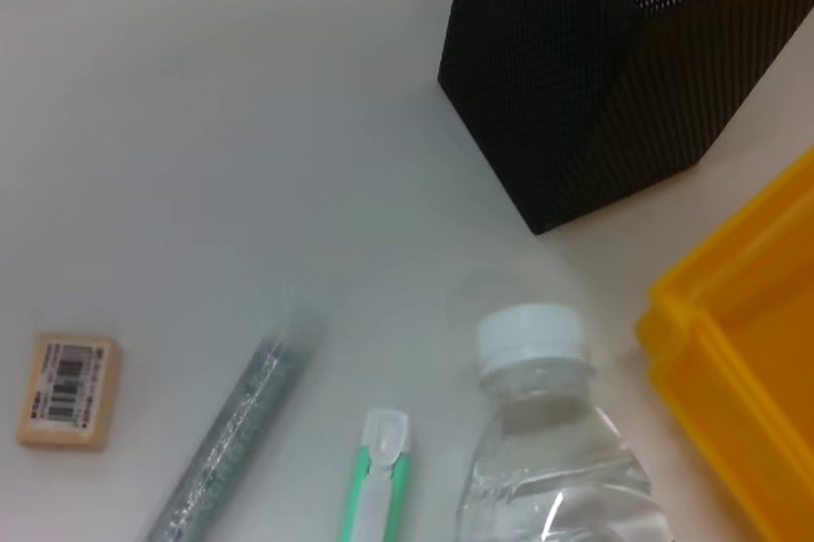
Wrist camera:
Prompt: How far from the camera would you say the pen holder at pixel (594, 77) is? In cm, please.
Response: 23.5

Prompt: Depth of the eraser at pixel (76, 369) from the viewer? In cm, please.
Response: 25.7

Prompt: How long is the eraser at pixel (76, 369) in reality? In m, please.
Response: 0.032

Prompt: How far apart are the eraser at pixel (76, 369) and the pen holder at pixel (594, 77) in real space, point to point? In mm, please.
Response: 166

